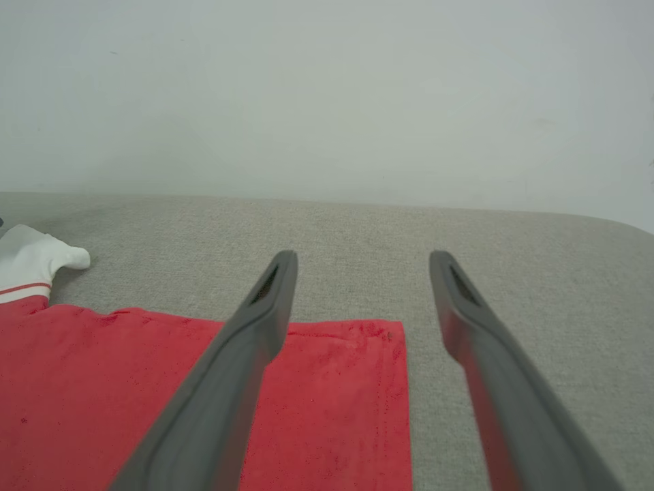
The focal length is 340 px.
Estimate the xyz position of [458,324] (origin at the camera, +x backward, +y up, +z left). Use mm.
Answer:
(-80, -20, -32)

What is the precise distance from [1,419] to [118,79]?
0.52 meters

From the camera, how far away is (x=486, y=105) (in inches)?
18.15

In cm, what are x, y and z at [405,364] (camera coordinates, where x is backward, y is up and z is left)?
(-21.0, -7.6, -5.0)

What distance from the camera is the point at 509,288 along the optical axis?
266mm

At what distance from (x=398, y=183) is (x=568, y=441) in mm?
525

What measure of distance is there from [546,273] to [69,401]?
36.2 cm

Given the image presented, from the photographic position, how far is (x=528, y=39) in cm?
40.6

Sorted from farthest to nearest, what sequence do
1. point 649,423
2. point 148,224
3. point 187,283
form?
point 148,224
point 187,283
point 649,423

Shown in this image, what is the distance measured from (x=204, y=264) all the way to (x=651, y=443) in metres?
0.34

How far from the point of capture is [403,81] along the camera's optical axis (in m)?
0.47

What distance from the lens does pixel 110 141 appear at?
0.61 meters

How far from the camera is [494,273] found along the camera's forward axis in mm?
281

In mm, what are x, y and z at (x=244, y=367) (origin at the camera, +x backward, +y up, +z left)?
(-74, -26, 18)

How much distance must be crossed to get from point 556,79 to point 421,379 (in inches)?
18.08

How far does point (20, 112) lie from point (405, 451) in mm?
811

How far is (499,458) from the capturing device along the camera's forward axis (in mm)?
58

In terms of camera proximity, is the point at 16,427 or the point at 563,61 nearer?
the point at 16,427

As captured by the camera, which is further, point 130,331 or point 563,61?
point 563,61

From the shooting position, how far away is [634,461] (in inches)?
6.31

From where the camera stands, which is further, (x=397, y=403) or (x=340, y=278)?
(x=340, y=278)

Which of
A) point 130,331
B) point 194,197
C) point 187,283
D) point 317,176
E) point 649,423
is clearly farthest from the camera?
point 317,176

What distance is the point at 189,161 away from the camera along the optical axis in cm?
60.4
